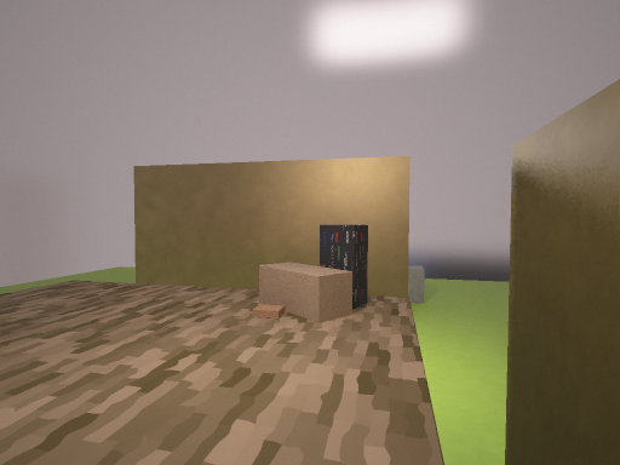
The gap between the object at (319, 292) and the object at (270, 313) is 1.0 cm.
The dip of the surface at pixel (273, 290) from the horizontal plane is 90°.
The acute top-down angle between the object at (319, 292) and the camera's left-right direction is 50°.
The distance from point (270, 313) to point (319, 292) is 12.1 cm.
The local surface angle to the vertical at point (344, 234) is 0°.
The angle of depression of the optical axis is 2°.
